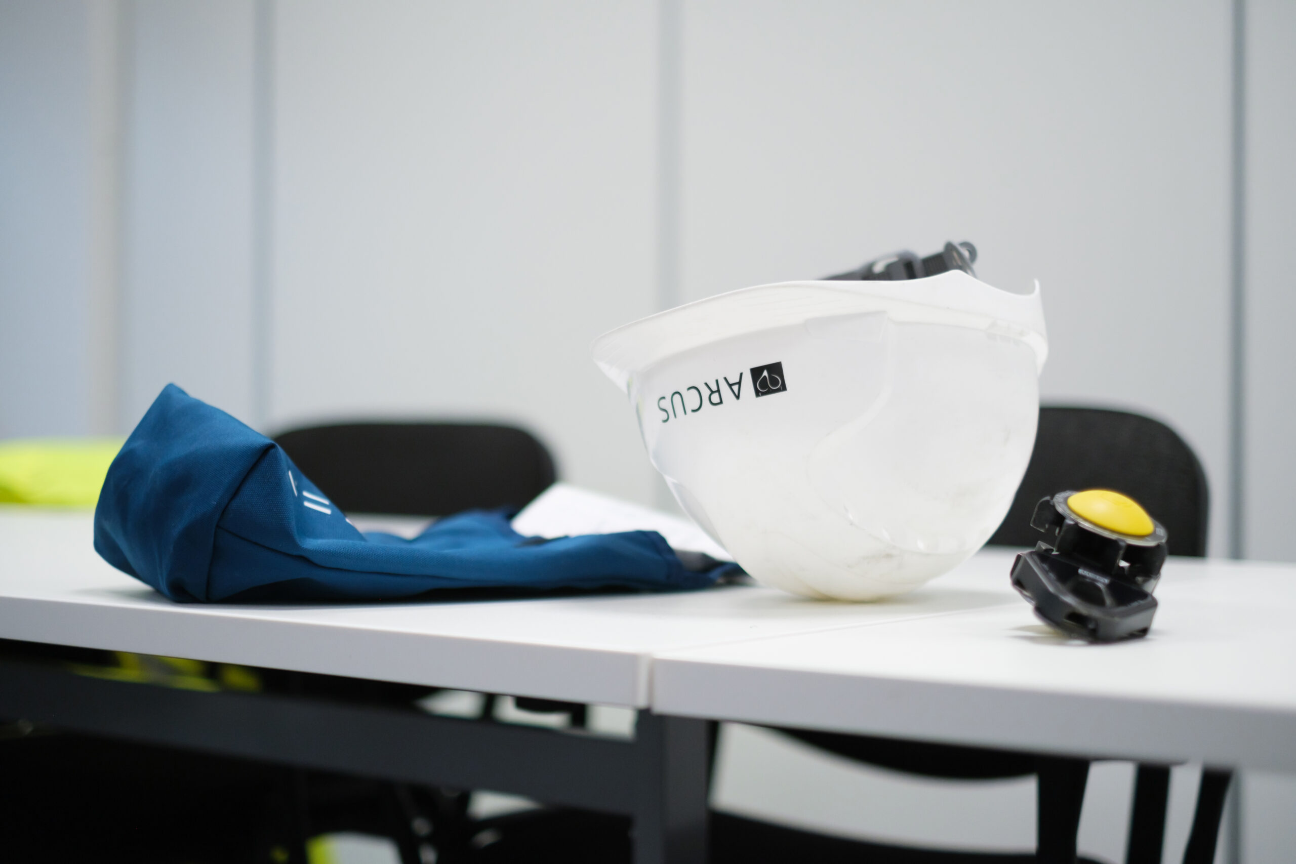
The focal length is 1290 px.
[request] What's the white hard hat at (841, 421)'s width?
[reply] 20.7 cm
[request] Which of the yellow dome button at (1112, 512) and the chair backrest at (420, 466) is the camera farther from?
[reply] the chair backrest
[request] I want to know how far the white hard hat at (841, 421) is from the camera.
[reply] 66.3 cm
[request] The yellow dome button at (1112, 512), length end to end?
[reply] 4.5 cm
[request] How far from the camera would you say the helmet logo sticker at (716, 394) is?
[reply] 69.1 cm
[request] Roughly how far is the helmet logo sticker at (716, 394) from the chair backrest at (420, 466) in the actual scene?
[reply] 117.2 cm
